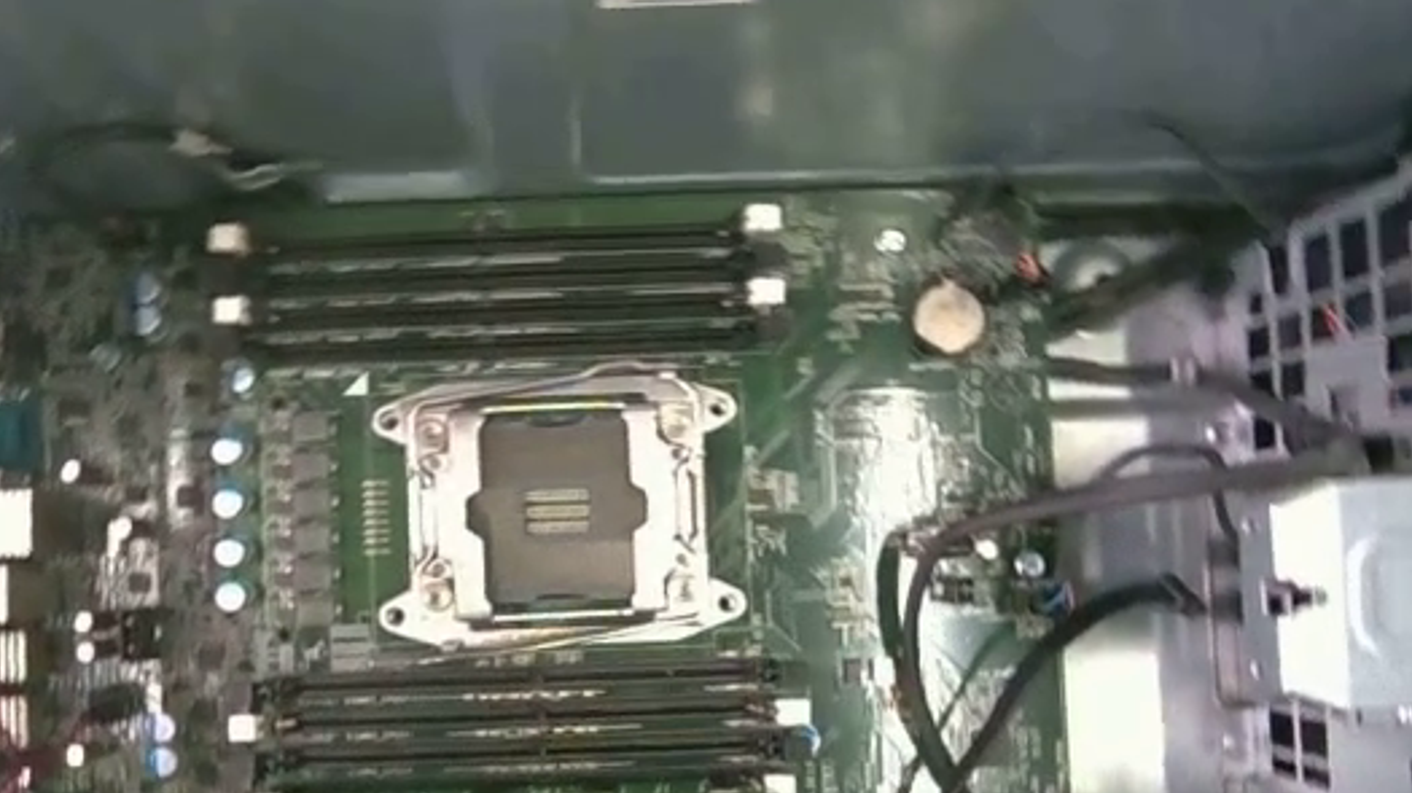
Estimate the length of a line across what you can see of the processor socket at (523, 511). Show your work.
Real size ≈ 8.2 cm
Endpoints: (411, 516), (704, 504)
Apparent size = √((704 - 411)² + (516 - 504)²) = 293 px
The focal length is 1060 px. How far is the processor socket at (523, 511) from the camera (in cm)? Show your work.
Depth = focal length · real size / apparent size = 1060 · 8.2 / 293 = 29.7 cm
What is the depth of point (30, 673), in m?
0.29
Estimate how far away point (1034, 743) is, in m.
0.30
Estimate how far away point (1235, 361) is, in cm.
31.7
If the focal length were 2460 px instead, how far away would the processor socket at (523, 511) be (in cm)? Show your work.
Depth = focal length · real size / apparent size = 2460 · 8.2 / 293 = 68.8 cm
